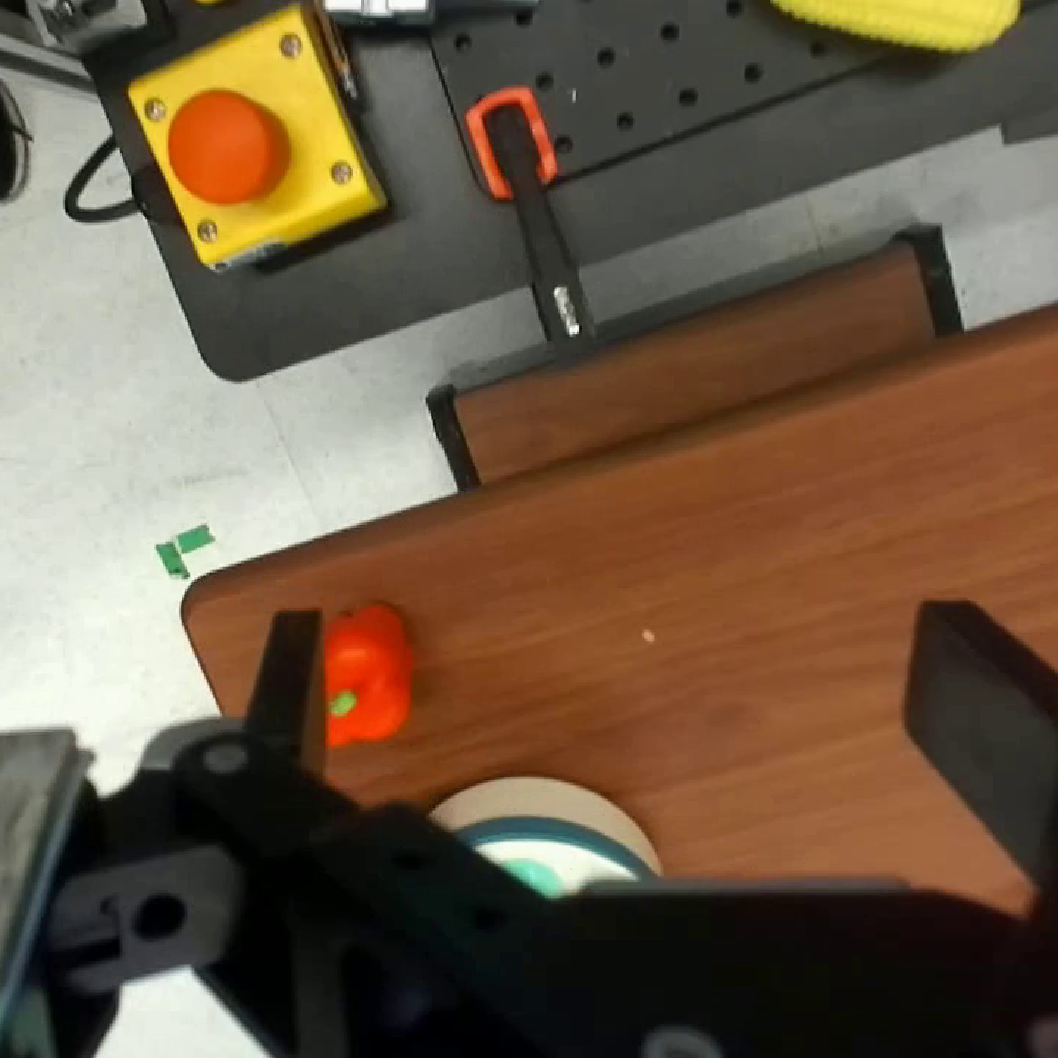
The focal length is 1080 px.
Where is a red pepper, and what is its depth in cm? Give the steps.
Position in the image: (366, 644)
Edges: (366, 606), (371, 739)
Apparent size = sqrt((371 - 366)^2 + (739 - 606)^2) = 133 px
Physical size ≈ 5.6 cm
Depth = focal length * physical size / apparent size = 1080 * 5.6 / 133 = 45.5 cm
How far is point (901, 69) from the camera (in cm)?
41.7
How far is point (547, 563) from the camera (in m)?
0.451
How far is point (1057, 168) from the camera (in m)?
1.062
